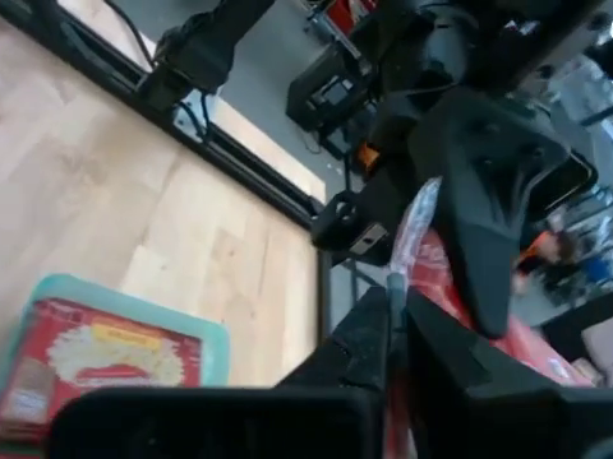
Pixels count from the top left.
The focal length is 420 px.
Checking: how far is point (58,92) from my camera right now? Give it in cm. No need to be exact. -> 54 centimetres
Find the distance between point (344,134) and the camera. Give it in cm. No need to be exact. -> 322 centimetres
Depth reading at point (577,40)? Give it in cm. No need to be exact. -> 13 centimetres
